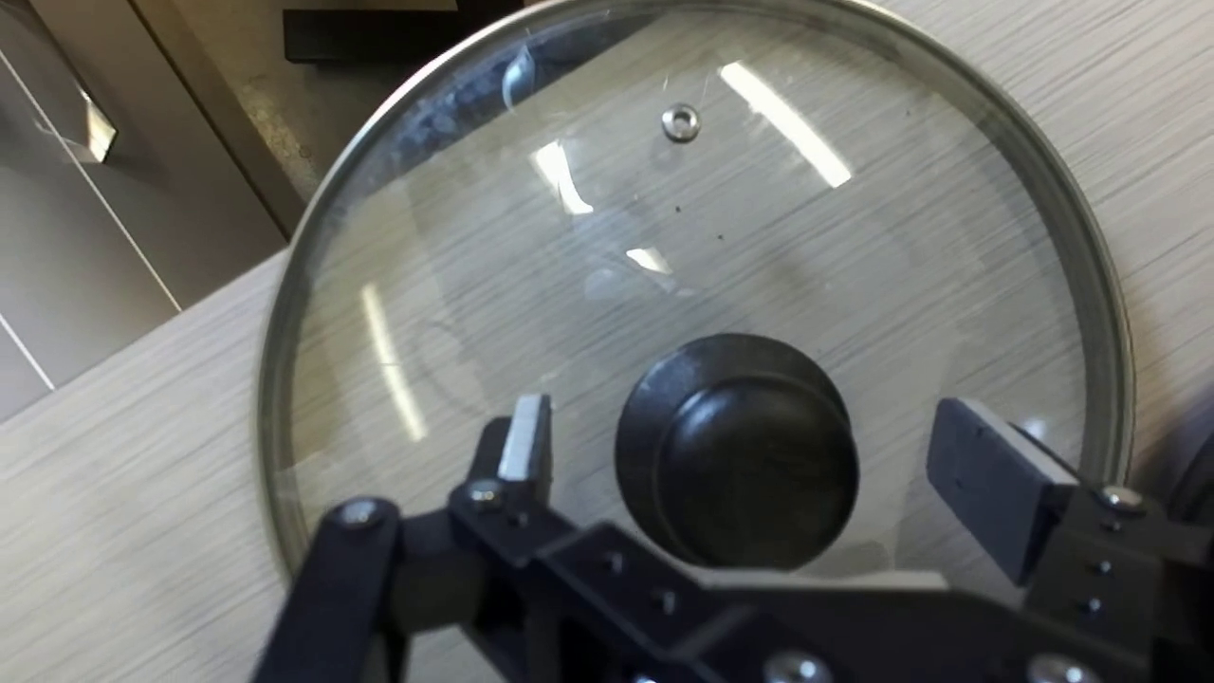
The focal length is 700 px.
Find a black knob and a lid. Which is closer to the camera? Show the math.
Black knob: pixel (735, 447), depth ≈ 14.8 cm
Lid: pixel (659, 174), depth ≈ 20.0 cm
Comparison: 14.8 < 20.0
Answer: black knob
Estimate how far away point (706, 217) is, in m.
0.201
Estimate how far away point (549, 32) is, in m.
0.193
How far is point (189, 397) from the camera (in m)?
0.200
